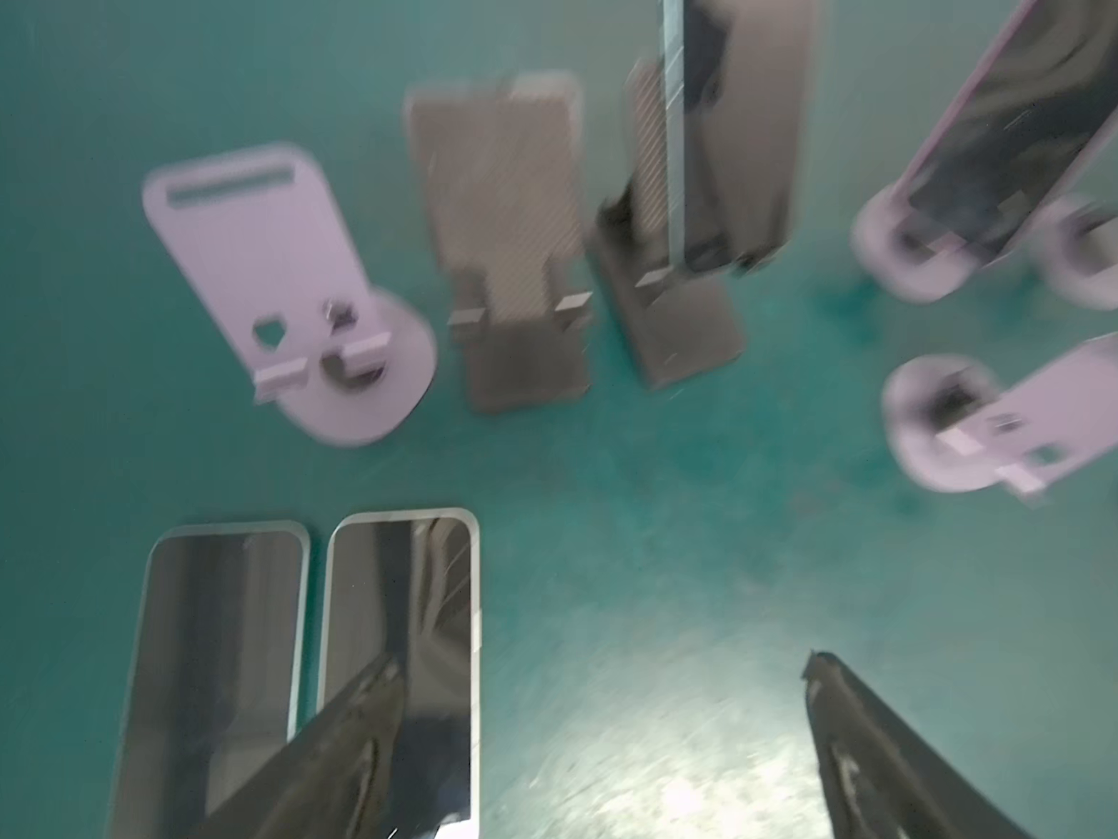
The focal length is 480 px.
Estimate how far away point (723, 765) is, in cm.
24.3
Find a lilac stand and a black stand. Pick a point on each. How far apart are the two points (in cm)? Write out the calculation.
Lilac stand: pixel (279, 298), depth ~ 19.9 cm
Black stand: pixel (509, 244), depth ~ 21.5 cm
Gap across the image ~ 9.6 cm
Depth gap = 21.5 - 19.9 = 1.6 cm
Distance = sqrt(gap across the image**2 + depth gap**2) = sqrt(9.6**2 + 1.6**2) = 9.7 cm
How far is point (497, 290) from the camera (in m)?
0.226
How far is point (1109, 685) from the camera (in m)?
0.278
